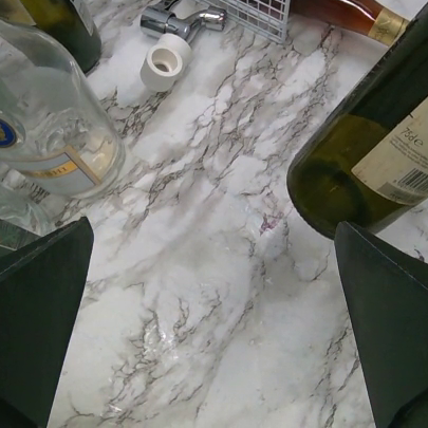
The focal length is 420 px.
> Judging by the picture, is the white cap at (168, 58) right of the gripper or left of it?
Left.
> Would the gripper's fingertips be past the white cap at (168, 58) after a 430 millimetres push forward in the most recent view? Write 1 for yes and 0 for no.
1
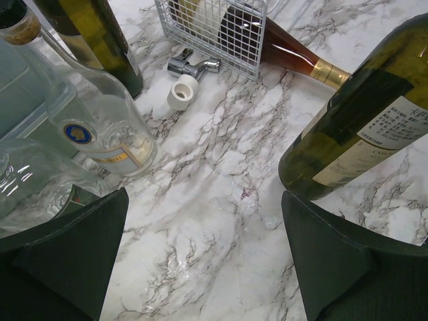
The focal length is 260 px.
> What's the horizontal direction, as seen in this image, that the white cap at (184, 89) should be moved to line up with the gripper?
Right.
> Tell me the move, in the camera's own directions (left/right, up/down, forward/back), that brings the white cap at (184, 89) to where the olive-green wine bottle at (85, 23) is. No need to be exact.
Left 107 millimetres, then up 53 millimetres, then back 92 millimetres.
